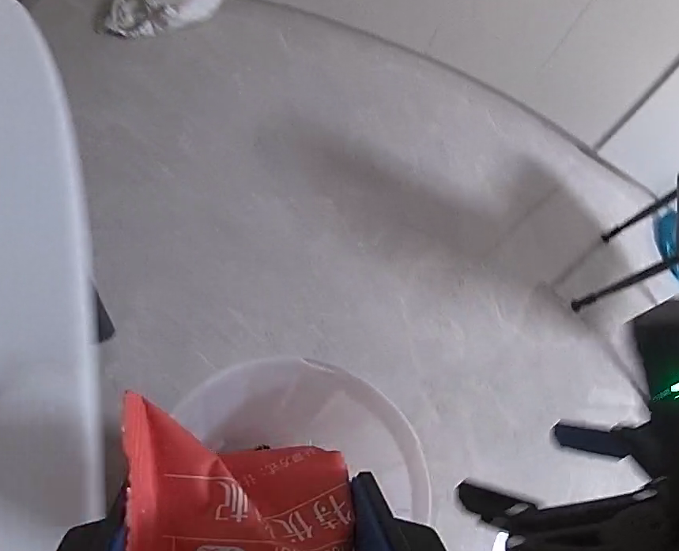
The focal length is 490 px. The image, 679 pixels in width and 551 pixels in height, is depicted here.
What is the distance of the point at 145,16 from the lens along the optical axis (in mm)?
1349

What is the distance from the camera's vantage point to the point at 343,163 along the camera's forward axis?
1.301 metres

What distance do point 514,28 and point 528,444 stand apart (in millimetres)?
1354

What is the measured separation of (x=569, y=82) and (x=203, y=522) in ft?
6.439

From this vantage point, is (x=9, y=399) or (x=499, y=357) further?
(x=499, y=357)

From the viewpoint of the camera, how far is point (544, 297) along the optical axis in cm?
133.8

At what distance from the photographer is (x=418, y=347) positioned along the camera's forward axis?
110.2cm

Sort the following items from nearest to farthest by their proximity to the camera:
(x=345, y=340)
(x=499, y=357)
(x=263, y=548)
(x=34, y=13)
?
(x=263, y=548) < (x=345, y=340) < (x=499, y=357) < (x=34, y=13)

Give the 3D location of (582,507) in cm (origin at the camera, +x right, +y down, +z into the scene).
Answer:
(11.2, 9.3, 17.8)

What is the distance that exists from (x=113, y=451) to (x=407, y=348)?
66.3 cm

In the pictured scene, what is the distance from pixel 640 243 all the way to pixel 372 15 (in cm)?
131.8

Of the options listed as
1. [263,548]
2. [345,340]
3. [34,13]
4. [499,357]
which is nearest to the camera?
[263,548]

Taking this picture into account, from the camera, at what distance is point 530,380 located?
3.872 ft

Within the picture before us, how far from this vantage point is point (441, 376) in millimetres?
1087

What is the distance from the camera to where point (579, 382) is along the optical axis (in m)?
1.248

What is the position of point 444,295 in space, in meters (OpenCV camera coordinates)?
(0.262, 0.043, 1.201)

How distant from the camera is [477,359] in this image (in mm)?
1146

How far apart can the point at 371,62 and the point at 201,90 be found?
624 millimetres

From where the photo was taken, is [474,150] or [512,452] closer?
[512,452]

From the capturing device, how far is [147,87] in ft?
4.079

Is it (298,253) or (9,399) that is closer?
(9,399)

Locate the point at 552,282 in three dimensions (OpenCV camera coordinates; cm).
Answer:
(64.7, -0.3, 138.2)

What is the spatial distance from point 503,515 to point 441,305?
1.002 meters
